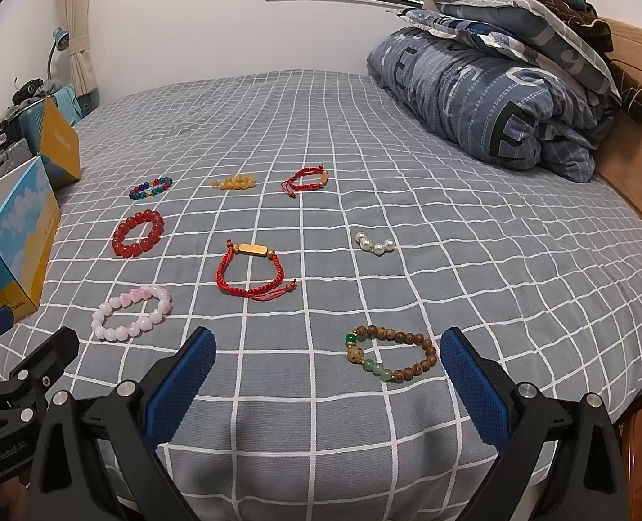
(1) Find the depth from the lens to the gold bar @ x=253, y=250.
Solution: Around 26.3 centimetres.
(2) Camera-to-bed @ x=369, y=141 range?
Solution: Around 53.2 centimetres.
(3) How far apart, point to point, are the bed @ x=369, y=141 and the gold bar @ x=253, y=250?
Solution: Around 39.4 centimetres.
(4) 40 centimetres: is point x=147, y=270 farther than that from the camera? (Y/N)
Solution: N.
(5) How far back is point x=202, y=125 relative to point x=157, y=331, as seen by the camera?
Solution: Around 45.5 centimetres.
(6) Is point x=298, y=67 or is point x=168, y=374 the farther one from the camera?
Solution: Point x=298, y=67.
